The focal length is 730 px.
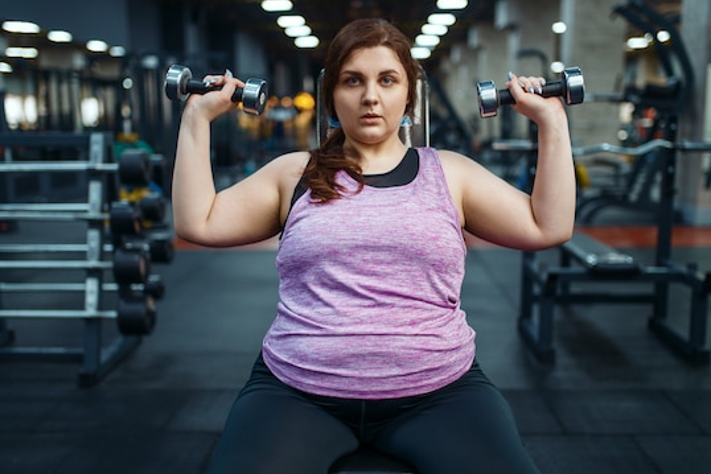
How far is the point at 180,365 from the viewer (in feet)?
9.15

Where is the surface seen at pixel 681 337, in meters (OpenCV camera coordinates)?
(1.29, 0.40, 2.91)

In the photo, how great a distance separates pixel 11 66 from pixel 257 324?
5.27m

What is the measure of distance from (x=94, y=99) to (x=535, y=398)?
7.93 meters

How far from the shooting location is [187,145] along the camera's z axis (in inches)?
50.2

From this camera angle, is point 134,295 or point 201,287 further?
point 201,287

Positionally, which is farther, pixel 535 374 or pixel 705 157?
pixel 705 157

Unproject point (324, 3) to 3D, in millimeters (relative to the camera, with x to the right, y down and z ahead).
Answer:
(-463, -3482, 10980)

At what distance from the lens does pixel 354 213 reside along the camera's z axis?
1.17 m

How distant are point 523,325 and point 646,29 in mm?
2330

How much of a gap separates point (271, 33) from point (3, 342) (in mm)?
13773

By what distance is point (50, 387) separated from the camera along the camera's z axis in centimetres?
257

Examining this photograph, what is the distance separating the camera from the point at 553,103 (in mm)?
1254

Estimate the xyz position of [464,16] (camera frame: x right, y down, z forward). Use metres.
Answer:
(1.97, -3.98, 13.33)

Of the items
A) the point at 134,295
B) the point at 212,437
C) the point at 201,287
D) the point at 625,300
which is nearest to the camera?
the point at 212,437

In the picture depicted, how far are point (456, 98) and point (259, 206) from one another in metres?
22.3

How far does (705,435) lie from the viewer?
214cm

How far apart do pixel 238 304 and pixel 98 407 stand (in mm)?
1387

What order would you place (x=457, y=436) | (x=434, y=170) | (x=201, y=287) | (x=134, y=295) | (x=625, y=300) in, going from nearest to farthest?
1. (x=457, y=436)
2. (x=434, y=170)
3. (x=134, y=295)
4. (x=625, y=300)
5. (x=201, y=287)

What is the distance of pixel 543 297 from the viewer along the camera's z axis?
2.75m

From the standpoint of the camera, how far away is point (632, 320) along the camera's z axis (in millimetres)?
3392

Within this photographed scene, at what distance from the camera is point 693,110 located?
5.96 m

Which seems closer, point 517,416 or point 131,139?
point 517,416
